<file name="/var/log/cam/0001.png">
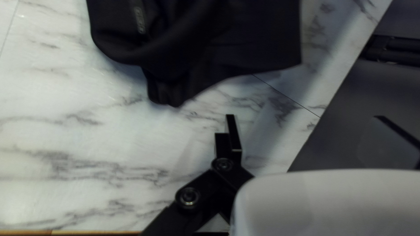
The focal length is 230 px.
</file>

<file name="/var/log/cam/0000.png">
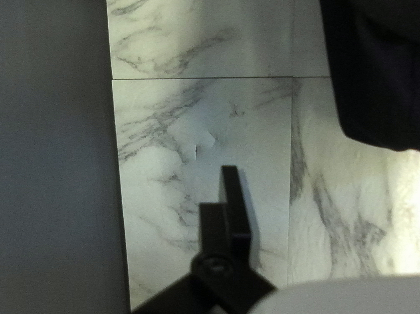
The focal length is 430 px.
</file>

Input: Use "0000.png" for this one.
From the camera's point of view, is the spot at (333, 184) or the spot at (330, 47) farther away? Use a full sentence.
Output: Out of the spot at (330, 47) and the spot at (333, 184), the one further from the camera is the spot at (333, 184).
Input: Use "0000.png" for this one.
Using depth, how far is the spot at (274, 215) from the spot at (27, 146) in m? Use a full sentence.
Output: The segment joining the spot at (274, 215) and the spot at (27, 146) has a length of 0.185 m.
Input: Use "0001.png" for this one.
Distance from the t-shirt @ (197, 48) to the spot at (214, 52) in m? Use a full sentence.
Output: The spot at (214, 52) and the t-shirt @ (197, 48) are 0.030 m apart.
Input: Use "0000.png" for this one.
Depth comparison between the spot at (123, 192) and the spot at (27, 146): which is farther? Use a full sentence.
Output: Comparing the spot at (27, 146) and the spot at (123, 192), the more distant object is the spot at (123, 192).
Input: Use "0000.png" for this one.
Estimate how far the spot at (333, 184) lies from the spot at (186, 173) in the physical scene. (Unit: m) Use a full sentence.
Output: The distance from the spot at (186, 173) to the spot at (333, 184) is 0.111 m.
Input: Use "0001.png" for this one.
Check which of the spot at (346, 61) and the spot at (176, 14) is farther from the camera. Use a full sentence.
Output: Of the spot at (346, 61) and the spot at (176, 14), the one with the larger depth is the spot at (346, 61).
